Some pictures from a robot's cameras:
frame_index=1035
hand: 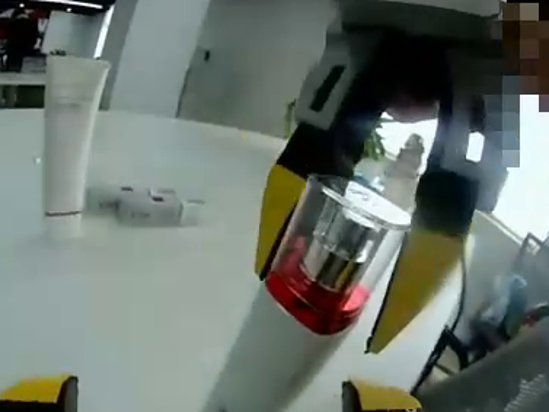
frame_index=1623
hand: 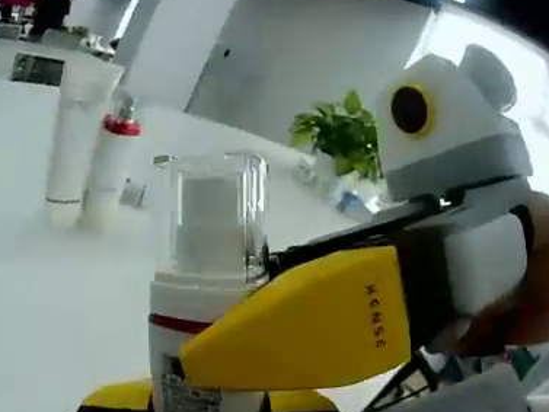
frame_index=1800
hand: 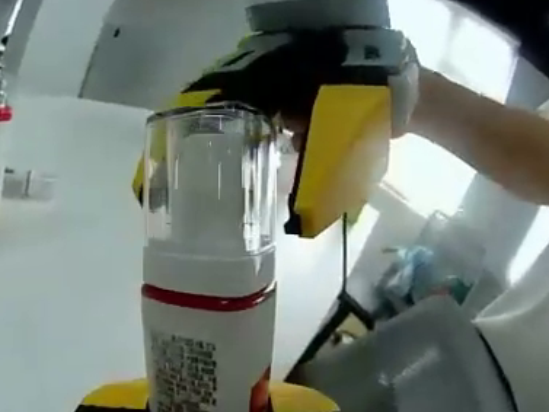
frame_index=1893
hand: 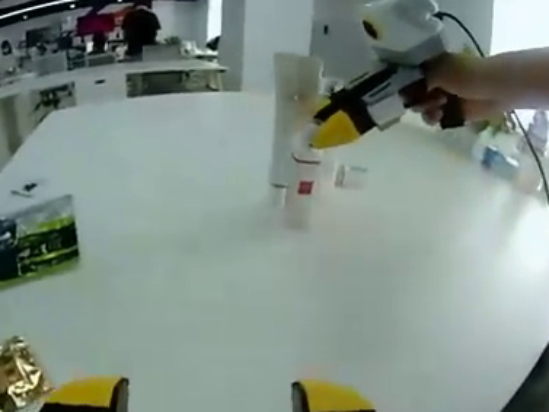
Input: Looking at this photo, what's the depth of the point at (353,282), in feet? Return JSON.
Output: {"value_ft": 1}
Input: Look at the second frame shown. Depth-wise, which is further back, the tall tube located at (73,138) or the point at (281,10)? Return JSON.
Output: {"value": "point at (281,10)"}
